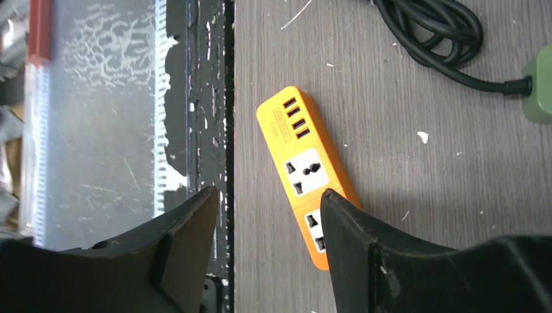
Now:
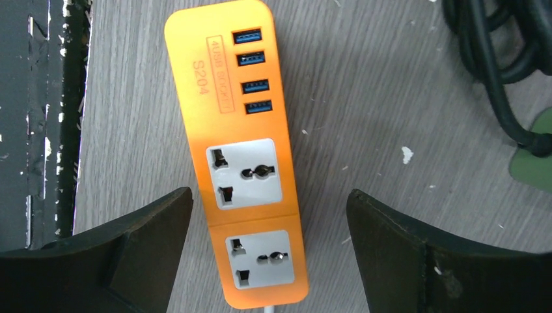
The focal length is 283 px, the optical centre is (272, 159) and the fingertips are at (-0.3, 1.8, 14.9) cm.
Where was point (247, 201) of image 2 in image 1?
[310, 188]
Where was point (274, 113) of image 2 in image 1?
[311, 133]
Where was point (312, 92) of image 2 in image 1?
[342, 121]
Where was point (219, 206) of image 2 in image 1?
[296, 195]
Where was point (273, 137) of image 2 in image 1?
[314, 146]
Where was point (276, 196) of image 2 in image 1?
[325, 181]
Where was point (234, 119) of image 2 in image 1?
[292, 143]
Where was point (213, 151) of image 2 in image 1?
[287, 164]
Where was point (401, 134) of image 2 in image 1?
[412, 124]
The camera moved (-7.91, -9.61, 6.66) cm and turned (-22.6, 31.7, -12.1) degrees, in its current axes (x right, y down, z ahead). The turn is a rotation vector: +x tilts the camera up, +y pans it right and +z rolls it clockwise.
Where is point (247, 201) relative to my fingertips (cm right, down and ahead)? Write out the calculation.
Same point in image 1: (310, 188)
Lens distortion: small
With the camera's turn undone = (310, 188) rotated by (22.6, -31.7, 12.1) degrees = (148, 59)
Disparity in y = 59 - 201 = -142 px
Pixels from centre = 59 - 159 = -100 px
Depth = (focal length * move down - pixels from centre * move ahead) / disparity = (283 * (-9.61) - (-100) * 6.66) / (-142) = (-2719.63 - (-666)) / (-142) = -2053.63 / (-142) = 14.5 cm
Right of the camera = (x - centre x) * depth / focal length = (247 - 272) * 14.5 / 283 = -1.3 cm
Down from the camera = (y - centre y) * depth / focal length = (201 - 159) * 14.5 / 283 = 2.2 cm
From the fingertips = (right, down, depth) - fingertips = (-1.3, 2.2, 14.5) - (-0.3, 1.8, 14.9) = (-1.0, 0.4, -0.4) cm
If I closed now, would that point be between the fingertips? yes
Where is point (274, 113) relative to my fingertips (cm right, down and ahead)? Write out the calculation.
Same point in image 1: (311, 133)
Lens distortion: small
With the camera's turn undone = (311, 133) rotated by (22.6, -31.7, 12.1) degrees = (160, -8)
Disparity in y = -8 - 113 = -121 px
Pixels from centre = -8 - 159 = -167 px
Depth = (focal length * move down - pixels from centre * move ahead) / disparity = (283 * (-9.61) - (-167) * 6.66) / (-121) = (-2719.63 - (-1112.22)) / (-121) = -1607.41 / (-121) = 13.3 cm
Right of the camera = (x - centre x) * depth / focal length = (274 - 272) * 13.3 / 283 = 0.1 cm
Down from the camera = (y - centre y) * depth / focal length = (113 - 159) * 13.3 / 283 = -2.2 cm
From the fingertips = (right, down, depth) - fingertips = (0.1, -2.2, 13.3) - (-0.3, 1.8, 14.9) = (0.4, -4.0, -1.6) cm
If I closed now, would that point be between the fingertips? no
